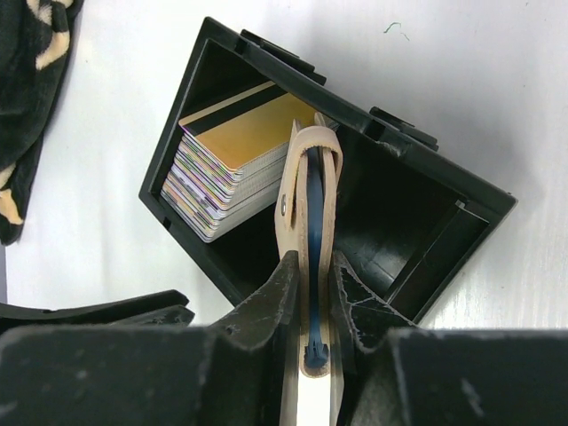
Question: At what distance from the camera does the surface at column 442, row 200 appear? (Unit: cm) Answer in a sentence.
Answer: Seen from the camera, the surface at column 442, row 200 lies at a depth of 20.8 centimetres.

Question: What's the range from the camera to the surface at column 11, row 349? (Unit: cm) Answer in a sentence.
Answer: Relative to the camera, the surface at column 11, row 349 sits at a depth of 3.6 centimetres.

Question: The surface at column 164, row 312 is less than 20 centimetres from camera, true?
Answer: nope

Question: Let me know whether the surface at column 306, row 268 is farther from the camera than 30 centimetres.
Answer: nope

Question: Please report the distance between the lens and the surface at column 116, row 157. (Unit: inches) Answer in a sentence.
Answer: In this image, the depth of the surface at column 116, row 157 is roughly 16.3 inches.

